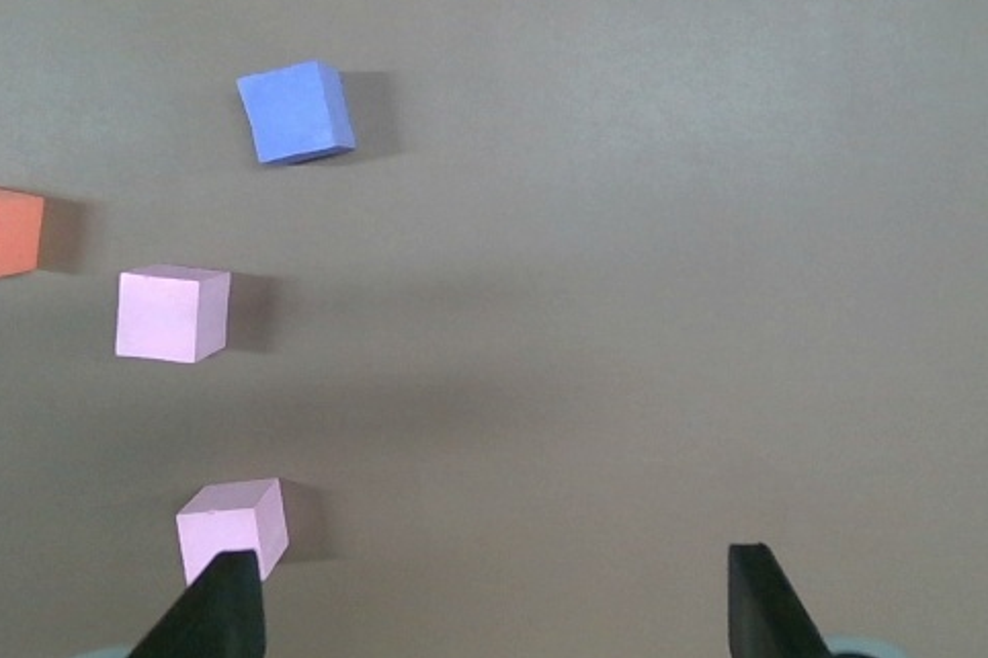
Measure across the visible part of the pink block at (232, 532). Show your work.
Real span ≈ 8.1 cm
Edge pixels: (179, 538), (287, 526)
Span in the image = sqrt((287 - 179)^2 + (538 - 526)^2) = 109 px
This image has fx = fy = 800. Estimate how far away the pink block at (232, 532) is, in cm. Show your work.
Depth = focal length * real span / span in the image = 800 * 8.1 / 109 = 59.4 cm
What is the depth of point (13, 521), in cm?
66.5
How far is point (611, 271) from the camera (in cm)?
63.1
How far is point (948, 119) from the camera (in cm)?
61.2
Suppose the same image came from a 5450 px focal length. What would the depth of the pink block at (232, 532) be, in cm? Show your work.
Depth = focal length * real span / span in the image = 5450 * 8.1 / 109 = 405.0 cm
